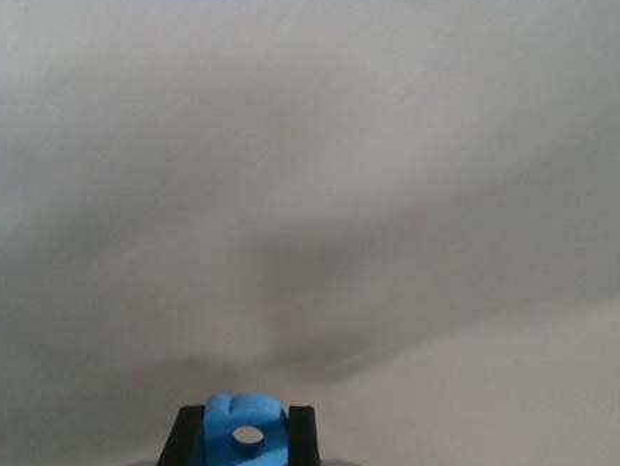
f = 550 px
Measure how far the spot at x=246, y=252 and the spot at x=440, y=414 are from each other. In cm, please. Close to 10.1 centimeters.
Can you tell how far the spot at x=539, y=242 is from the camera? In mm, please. The camera is 189 millimeters from the spot at x=539, y=242.
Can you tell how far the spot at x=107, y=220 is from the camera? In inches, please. 6.8 inches.
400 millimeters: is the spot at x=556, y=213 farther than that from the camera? nope
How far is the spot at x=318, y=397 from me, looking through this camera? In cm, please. Approximately 20.7 centimeters.
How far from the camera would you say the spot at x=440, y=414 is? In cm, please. That's 21.4 centimeters.
